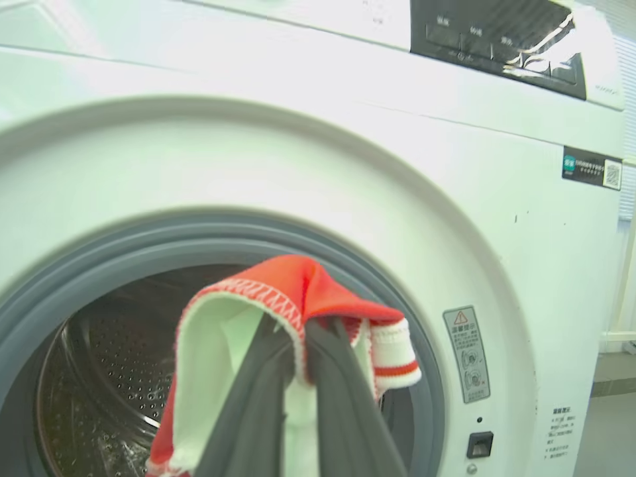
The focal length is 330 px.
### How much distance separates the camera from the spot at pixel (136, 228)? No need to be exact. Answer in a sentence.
From the lens, the spot at pixel (136, 228) is about 16cm away.

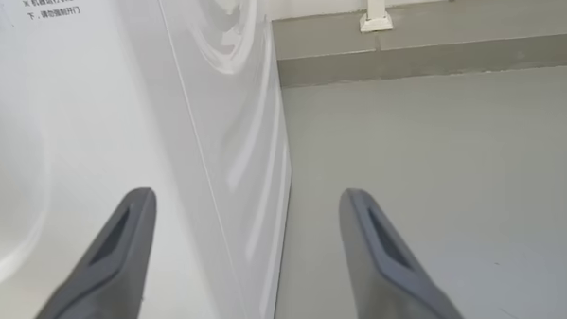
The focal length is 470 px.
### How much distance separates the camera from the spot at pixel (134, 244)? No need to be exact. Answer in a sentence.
From the lens, the spot at pixel (134, 244) is about 8cm away.

